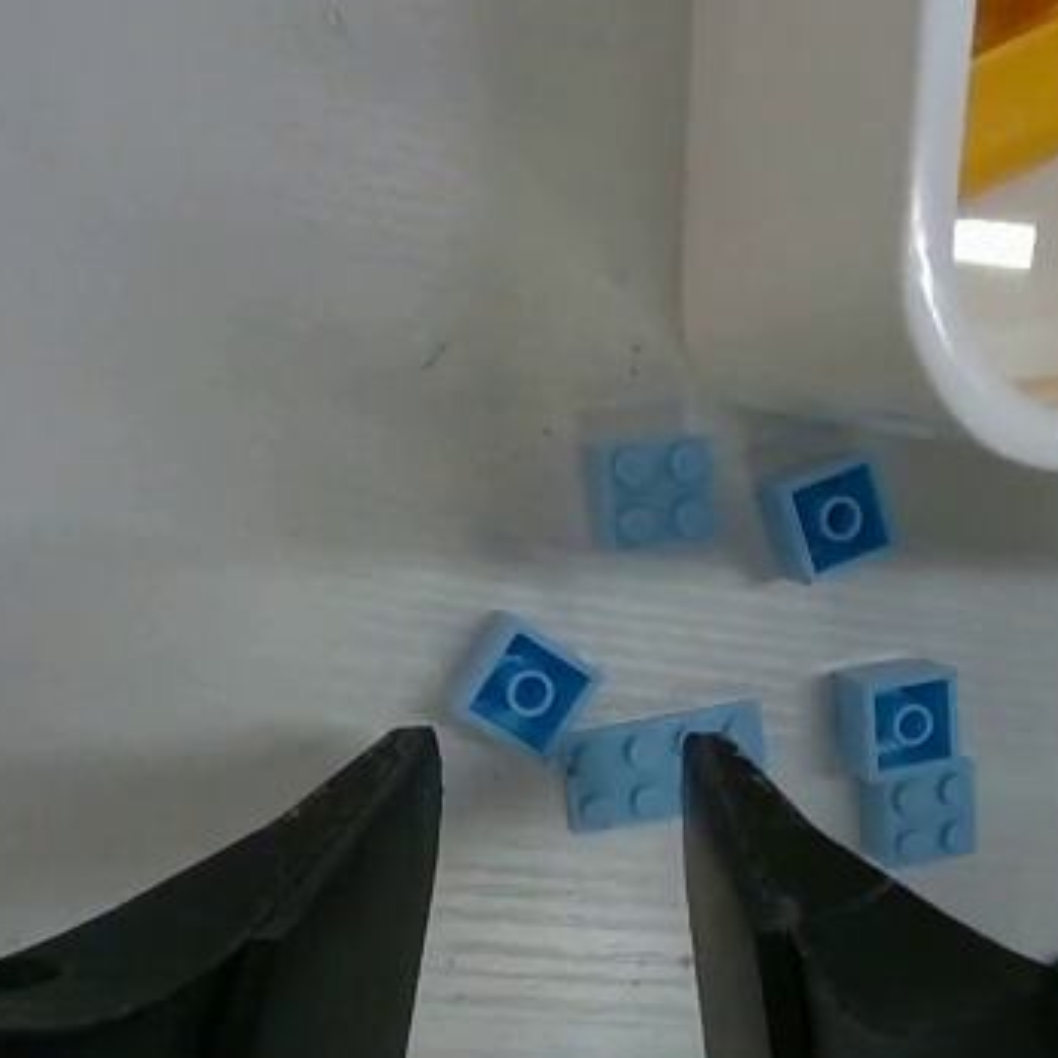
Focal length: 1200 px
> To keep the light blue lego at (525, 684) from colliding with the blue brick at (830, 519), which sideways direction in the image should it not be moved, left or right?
right
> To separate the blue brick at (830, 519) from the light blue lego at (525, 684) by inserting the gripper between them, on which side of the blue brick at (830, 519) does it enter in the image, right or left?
left
